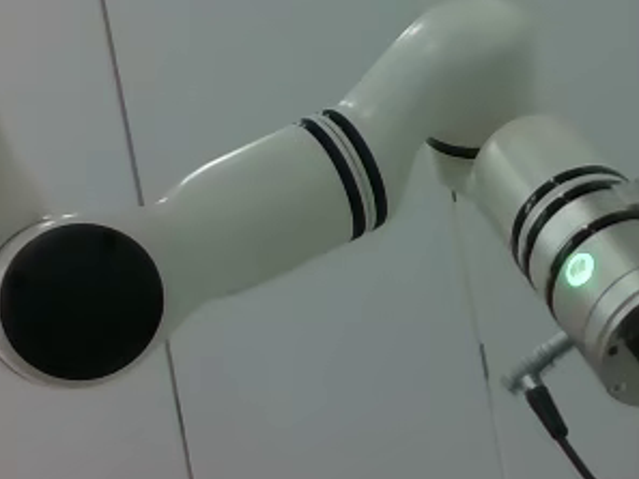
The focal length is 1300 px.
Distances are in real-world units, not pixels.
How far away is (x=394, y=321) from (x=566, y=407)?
0.223 metres

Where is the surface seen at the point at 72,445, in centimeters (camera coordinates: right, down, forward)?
(-28.6, 24.1, 156.2)

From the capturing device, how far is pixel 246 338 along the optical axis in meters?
1.528

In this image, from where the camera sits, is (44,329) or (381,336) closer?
(44,329)

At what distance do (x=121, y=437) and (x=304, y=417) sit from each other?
21.5 cm

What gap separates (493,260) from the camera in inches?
58.49

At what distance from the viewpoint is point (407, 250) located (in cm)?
149.7

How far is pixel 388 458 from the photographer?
4.970ft

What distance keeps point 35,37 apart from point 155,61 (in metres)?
0.141

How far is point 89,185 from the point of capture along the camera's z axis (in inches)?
60.55

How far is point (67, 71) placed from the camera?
5.034 feet

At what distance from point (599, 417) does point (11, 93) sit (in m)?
0.773

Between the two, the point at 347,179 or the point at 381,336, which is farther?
the point at 381,336

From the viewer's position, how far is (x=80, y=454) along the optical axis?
1.562m

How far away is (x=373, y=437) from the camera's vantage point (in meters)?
1.516

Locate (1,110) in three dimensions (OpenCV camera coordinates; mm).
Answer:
(-363, -149, 1546)

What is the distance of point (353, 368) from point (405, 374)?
6.0cm

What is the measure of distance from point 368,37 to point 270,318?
0.345 metres

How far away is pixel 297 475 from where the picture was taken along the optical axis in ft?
5.020

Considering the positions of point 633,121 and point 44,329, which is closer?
point 44,329

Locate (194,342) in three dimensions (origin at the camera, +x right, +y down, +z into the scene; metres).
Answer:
(-0.144, 0.120, 1.536)
